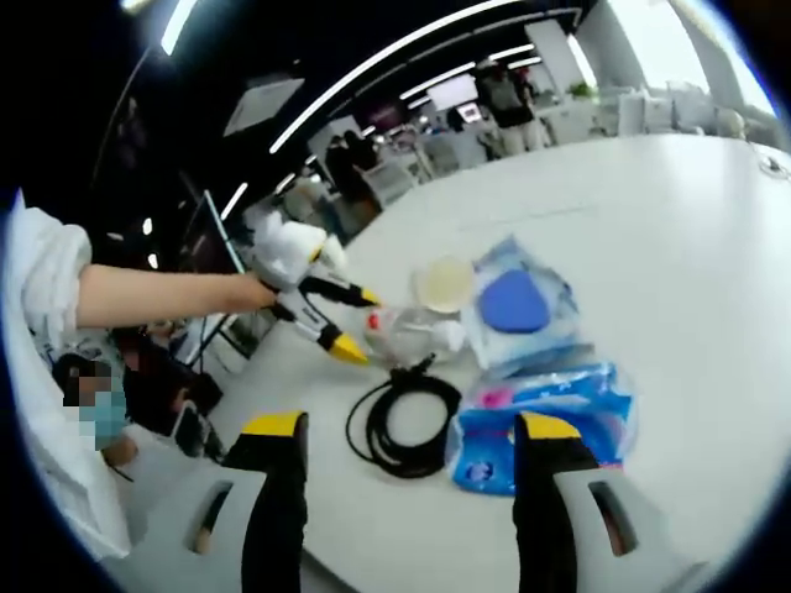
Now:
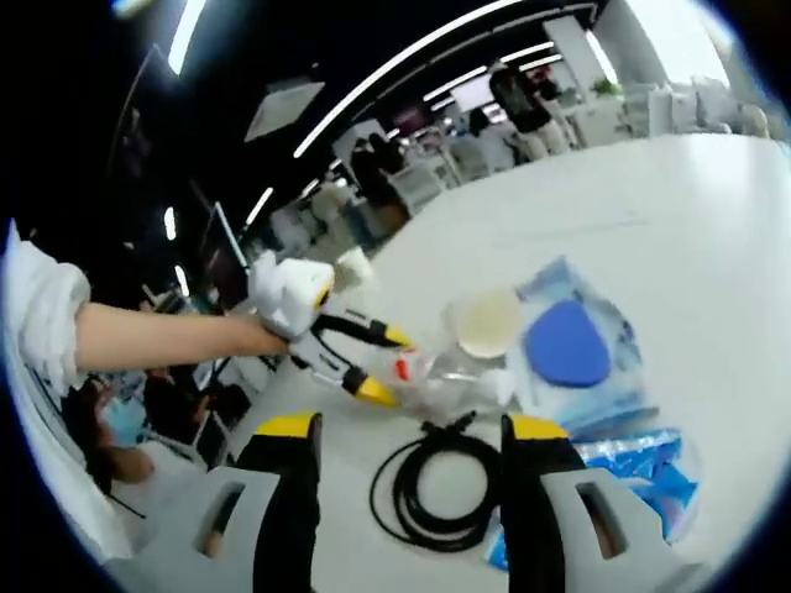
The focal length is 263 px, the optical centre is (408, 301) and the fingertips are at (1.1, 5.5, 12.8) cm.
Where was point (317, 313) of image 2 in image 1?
[307, 270]
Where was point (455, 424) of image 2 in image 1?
[418, 365]
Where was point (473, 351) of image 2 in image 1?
[433, 307]
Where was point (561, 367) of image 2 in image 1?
[507, 318]
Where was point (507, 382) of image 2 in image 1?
[458, 330]
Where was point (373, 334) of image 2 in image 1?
[351, 294]
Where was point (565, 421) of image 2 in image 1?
[510, 359]
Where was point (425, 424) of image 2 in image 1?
[392, 371]
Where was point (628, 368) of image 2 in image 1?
[566, 317]
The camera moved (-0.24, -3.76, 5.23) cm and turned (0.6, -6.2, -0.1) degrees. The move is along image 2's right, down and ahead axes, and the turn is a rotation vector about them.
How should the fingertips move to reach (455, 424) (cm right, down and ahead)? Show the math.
Match in image 1: (418, 365)
Lens distortion: too large to triangulate
Estimated depth ≈ 20.8 cm
Right of the camera ≈ 4.1 cm
Down from the camera ≈ 10.7 cm
Offset = (right, down, depth) − fingertips = (4.1, 10.7, 20.8) − (1.1, 5.5, 12.8) = (3.0, 5.2, 8.0) cm
Between the fingers? no
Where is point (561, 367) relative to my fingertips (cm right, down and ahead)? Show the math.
Match in image 1: (507, 318)
Lens distortion: too large to triangulate
Estimated depth ≈ 19.8 cm
Right of the camera ≈ 13.5 cm
Down from the camera ≈ 5.8 cm
Offset = (right, down, depth) − fingertips = (13.5, 5.8, 19.8) − (1.1, 5.5, 12.8) = (12.4, 0.3, 7.0) cm
Between the fingers? no
